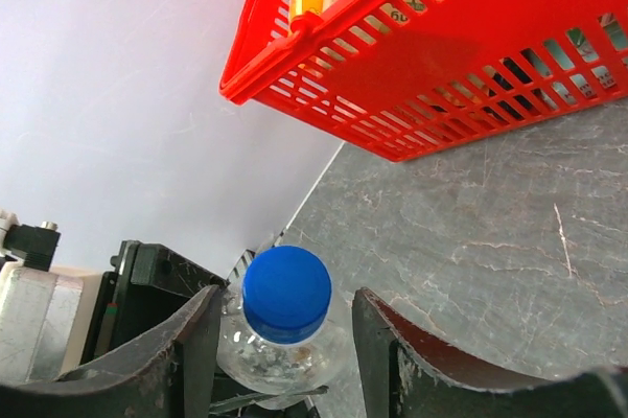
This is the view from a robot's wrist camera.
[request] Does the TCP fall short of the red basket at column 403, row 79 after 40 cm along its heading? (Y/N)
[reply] N
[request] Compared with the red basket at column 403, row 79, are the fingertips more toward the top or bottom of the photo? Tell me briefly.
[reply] The fingertips are nearer the bottom of the photo than the red basket at column 403, row 79.
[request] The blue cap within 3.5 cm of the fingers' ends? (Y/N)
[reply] Y
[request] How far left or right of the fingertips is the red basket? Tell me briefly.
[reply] Looks like 10.1 cm right.
